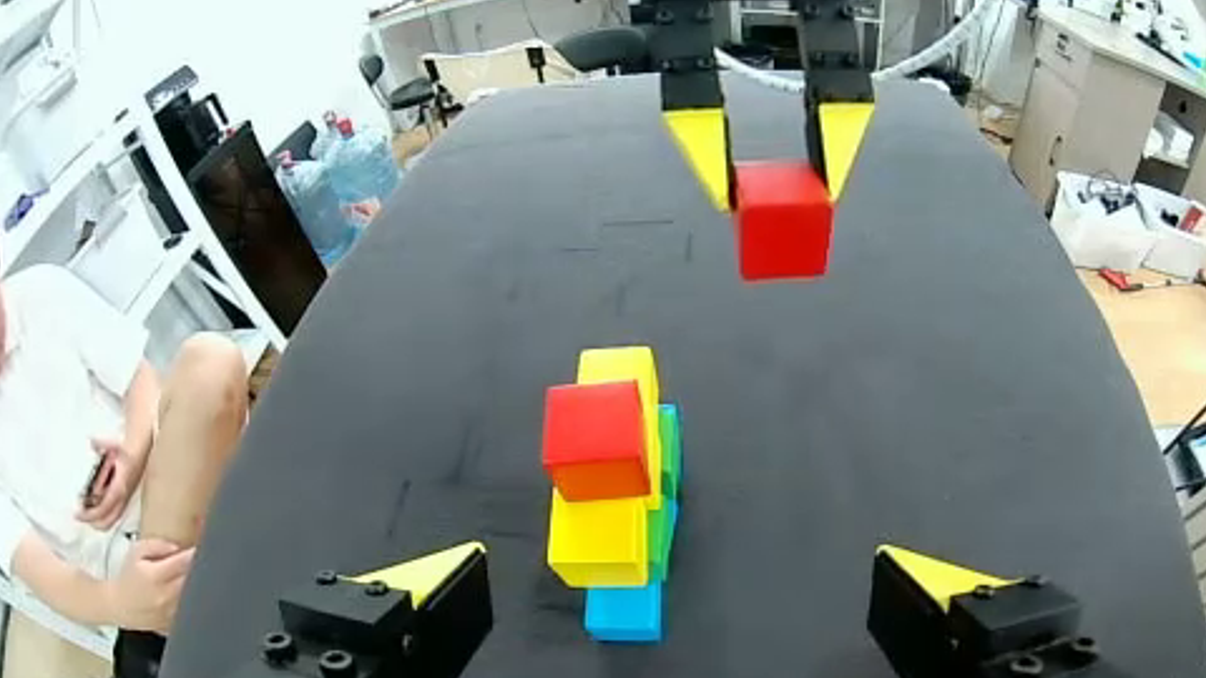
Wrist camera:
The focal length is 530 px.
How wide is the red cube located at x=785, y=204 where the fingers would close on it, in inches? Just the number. 1.2
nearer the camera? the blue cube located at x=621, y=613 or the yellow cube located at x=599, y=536 yellow cube
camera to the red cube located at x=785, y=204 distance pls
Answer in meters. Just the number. 0.159
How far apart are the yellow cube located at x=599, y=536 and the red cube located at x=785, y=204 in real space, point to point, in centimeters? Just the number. 12.3
